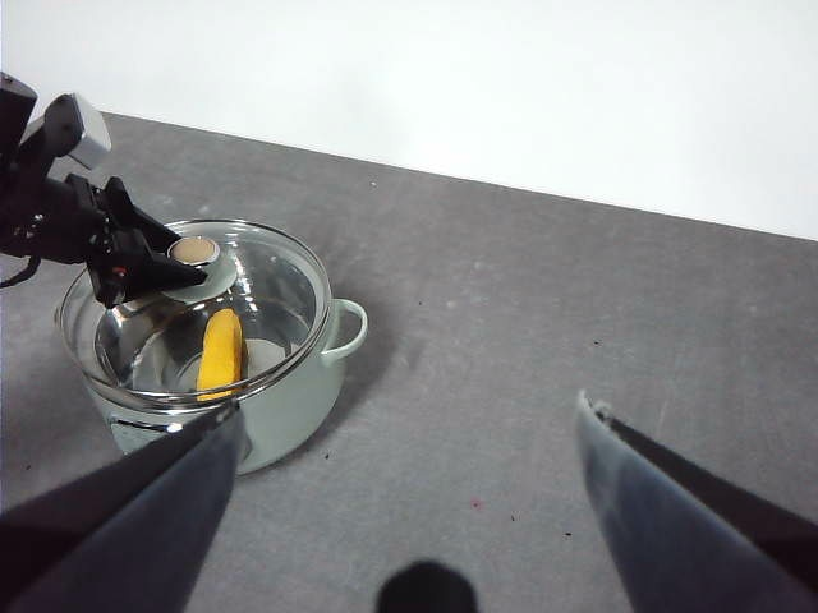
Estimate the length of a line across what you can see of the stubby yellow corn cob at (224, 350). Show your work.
Physical span ≈ 3.6 cm
Edges: (204, 349), (242, 351)
Span in the image = √((242 − 204)² + (351 − 349)²) = 38 px
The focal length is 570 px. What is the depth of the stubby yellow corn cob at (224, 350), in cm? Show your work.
Depth = focal length × physical span / span in the image = 570 × 3.6 / 38 = 54.0 cm
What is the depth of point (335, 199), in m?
0.88
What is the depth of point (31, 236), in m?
0.41
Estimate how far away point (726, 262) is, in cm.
79.5
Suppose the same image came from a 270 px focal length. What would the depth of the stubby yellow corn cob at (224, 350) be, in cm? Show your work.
Depth = focal length × physical span / span in the image = 270 × 3.6 / 38 = 25.6 cm
